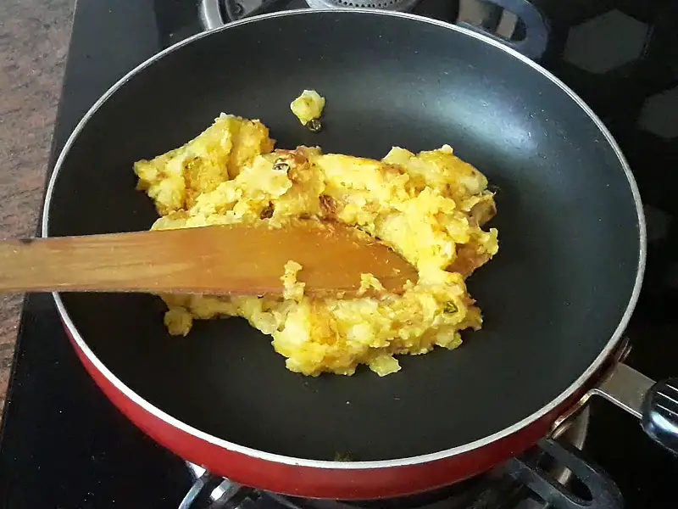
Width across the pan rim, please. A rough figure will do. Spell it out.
twenty-two centimetres
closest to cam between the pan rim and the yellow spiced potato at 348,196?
the pan rim
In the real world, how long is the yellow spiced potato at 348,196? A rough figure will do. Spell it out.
sixteen centimetres
